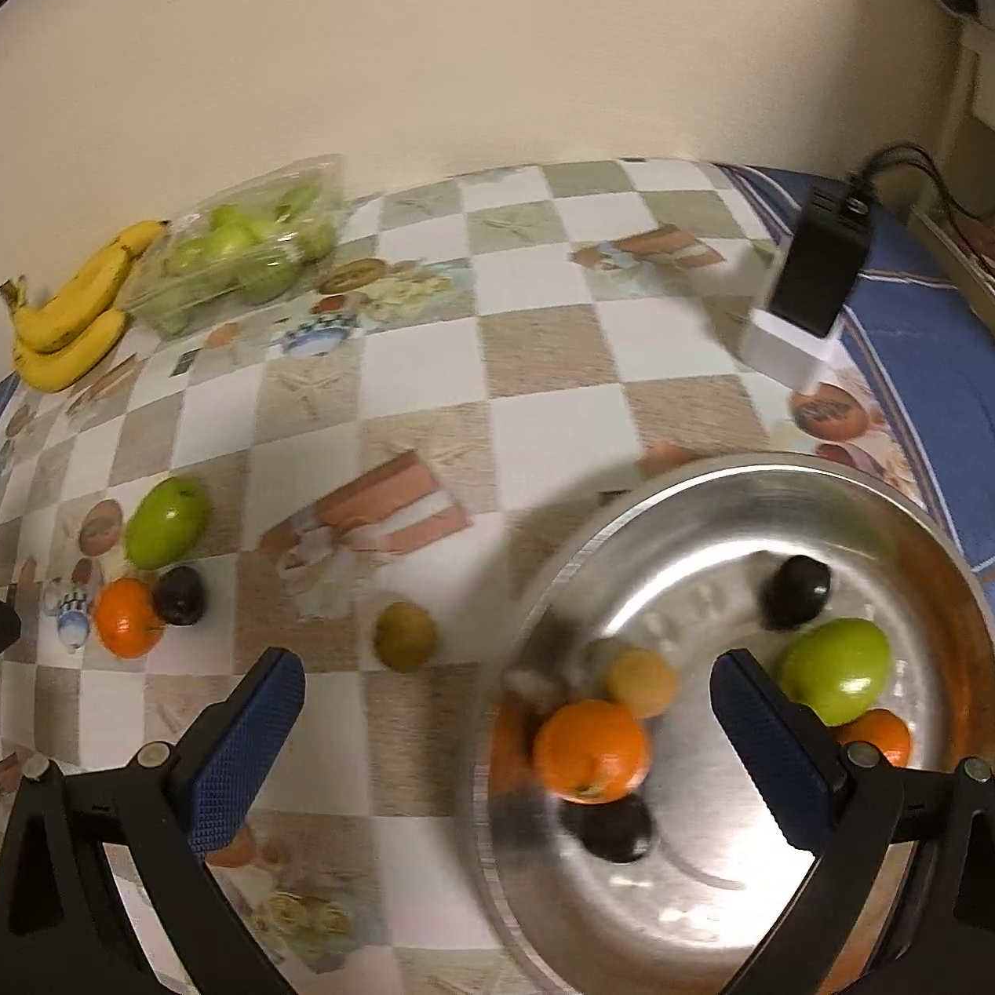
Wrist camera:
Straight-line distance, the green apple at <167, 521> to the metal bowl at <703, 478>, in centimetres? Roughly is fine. Somewhere around 24 cm.
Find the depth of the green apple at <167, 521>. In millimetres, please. I'd estimate 192 mm.
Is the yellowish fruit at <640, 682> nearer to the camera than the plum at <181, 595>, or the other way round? Closer: the yellowish fruit
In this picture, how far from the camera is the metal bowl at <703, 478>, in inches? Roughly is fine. It's roughly 7 in from the lens.
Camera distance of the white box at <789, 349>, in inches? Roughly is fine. The camera is 8 in from the white box at <789, 349>.
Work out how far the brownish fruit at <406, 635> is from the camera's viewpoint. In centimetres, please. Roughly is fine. Approximately 17 cm.
